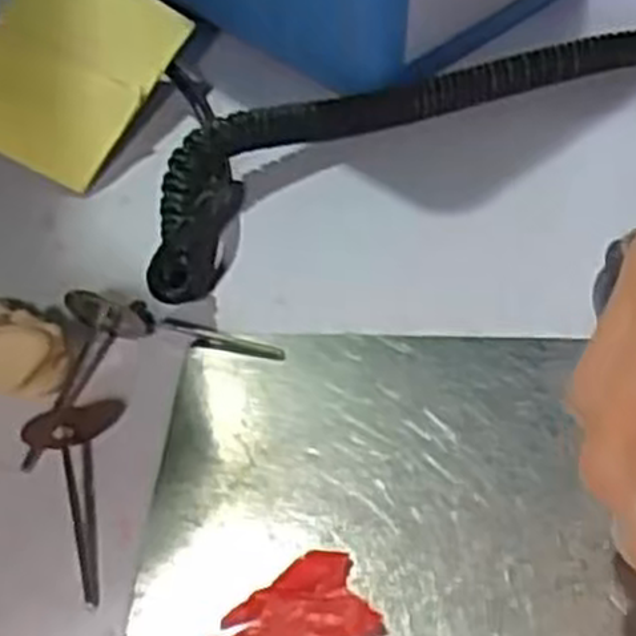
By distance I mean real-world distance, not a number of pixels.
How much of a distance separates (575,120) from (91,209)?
0.558ft

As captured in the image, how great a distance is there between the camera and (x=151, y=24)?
0.34 meters

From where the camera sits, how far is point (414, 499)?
9.37 inches

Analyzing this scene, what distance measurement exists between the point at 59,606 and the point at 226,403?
0.06m

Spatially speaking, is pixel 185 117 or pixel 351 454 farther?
pixel 185 117

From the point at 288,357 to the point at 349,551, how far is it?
0.06m

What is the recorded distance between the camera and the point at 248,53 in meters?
0.37

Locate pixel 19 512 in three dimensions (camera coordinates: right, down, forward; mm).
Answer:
(-67, 45, 247)

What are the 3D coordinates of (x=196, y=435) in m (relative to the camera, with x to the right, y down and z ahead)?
(-0.029, 0.029, 0.261)

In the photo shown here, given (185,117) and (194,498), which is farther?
(185,117)

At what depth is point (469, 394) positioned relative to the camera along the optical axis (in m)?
0.26

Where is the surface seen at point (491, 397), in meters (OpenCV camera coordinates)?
(0.044, 0.020, 0.256)

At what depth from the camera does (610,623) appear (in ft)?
0.70

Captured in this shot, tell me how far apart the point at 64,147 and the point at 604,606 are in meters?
0.21

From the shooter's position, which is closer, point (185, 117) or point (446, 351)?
point (446, 351)

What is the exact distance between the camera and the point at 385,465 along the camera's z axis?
245 millimetres

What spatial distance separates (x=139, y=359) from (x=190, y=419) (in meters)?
0.02

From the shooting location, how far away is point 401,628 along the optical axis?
216 mm

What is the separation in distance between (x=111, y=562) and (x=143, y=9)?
0.625 feet

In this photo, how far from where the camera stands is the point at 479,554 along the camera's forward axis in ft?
0.74

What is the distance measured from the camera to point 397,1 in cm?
31.7
